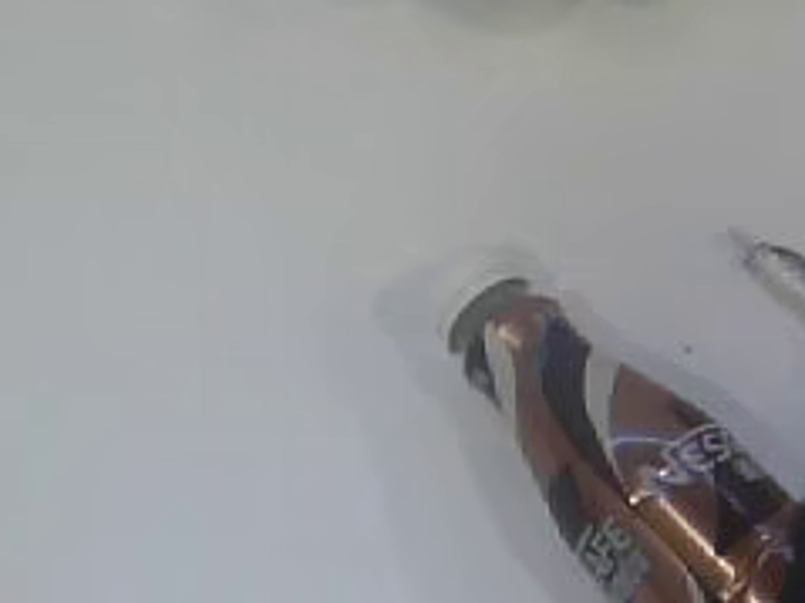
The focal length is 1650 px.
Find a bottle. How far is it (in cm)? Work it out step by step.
Location: (675, 520)
Edges: (574, 550), (723, 424)
Size in the image = sqrt((723 - 574)**2 + (550 - 424)**2) = 195 px
Actual size ~ 5.6 cm
Distance from the camera = focal length * actual size / size in the image = 1650 * 5.6 / 195 = 47.4 cm
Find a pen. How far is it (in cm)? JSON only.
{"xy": [796, 281], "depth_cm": 53.9}
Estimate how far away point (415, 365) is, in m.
0.546
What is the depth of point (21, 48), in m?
0.631
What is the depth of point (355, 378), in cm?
54.6
